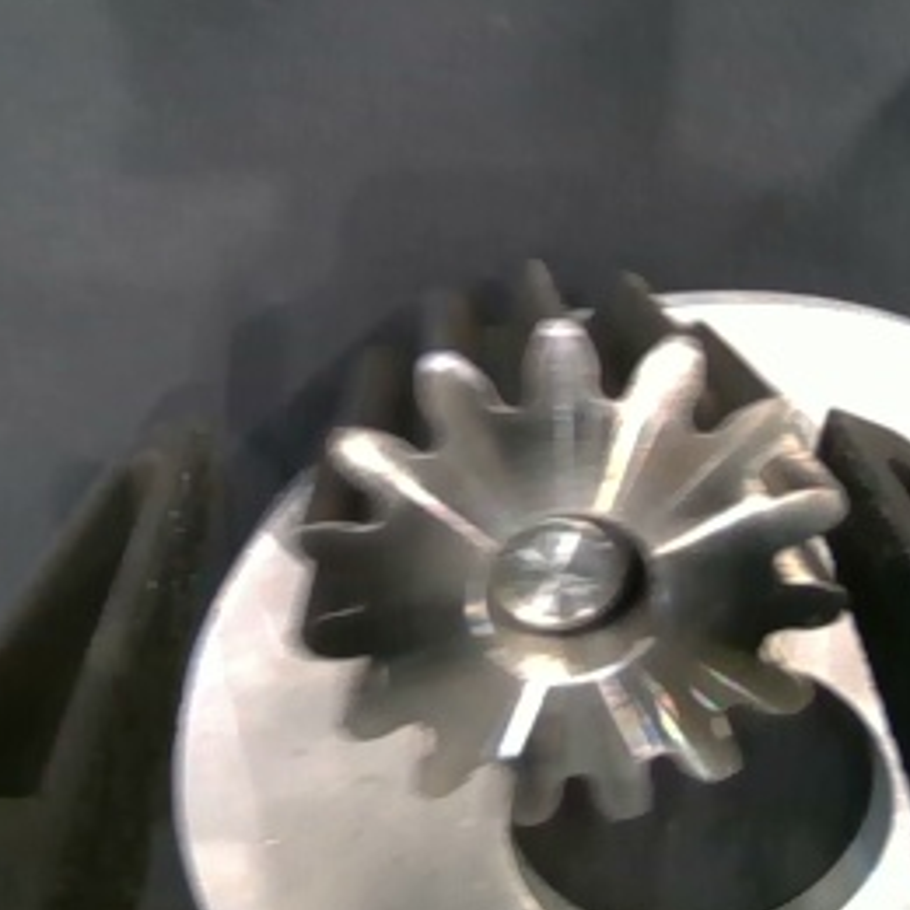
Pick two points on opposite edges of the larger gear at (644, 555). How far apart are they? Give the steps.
Actual span ~ 4.5 cm
Endpoints: (360, 626), (845, 505)
Apparent span = sqrt((845 - 360)**2 + (626 - 505)**2) = 500 px
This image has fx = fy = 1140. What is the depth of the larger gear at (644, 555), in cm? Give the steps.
Depth = focal length * actual span / apparent span = 1140 * 4.5 / 500 = 10.3 cm
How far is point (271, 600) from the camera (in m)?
0.140
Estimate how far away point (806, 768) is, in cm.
15.0
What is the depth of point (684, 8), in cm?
12.0
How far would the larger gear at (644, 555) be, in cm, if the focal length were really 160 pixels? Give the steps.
Depth = focal length * actual span / apparent span = 160 * 4.5 / 500 = 1.4 cm
